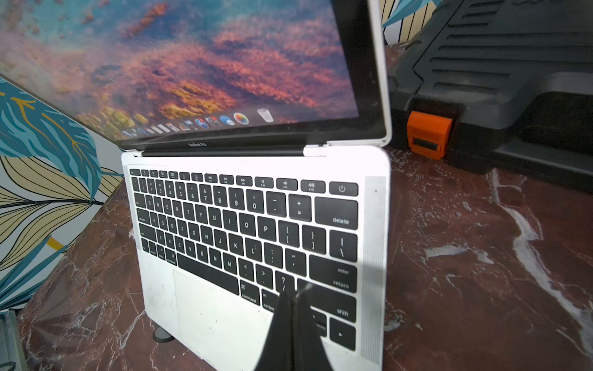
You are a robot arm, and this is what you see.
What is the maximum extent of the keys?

0.033 meters.

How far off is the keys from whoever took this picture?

0.132 meters.

